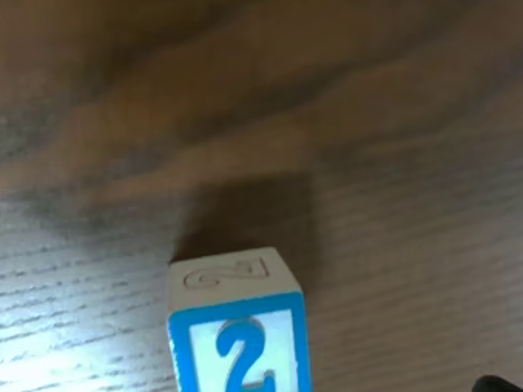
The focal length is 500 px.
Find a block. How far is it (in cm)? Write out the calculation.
Position in the image: (238, 338)
Opposite edges: (172, 346), (306, 325)
Apparent size = √((306 - 172)² + (346 - 325)²) = 136 px
Actual size ≈ 2.9 cm
Depth = focal length · actual size / apparent size = 500 · 2.9 / 136 = 10.7 cm
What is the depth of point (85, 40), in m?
0.117
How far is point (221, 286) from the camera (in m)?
0.113
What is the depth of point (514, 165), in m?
0.136
